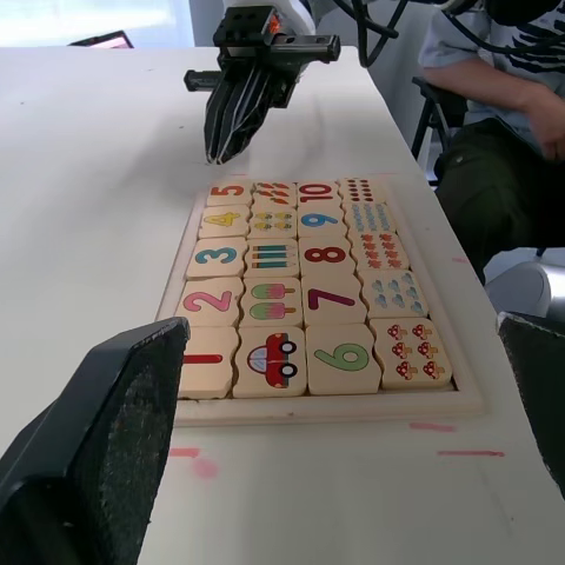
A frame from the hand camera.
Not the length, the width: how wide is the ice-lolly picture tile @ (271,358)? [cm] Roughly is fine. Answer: I'd say 3 cm.
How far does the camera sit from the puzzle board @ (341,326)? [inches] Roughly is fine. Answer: About 8 in.
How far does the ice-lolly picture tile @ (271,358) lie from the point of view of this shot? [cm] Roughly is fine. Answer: Depth: 19 cm.
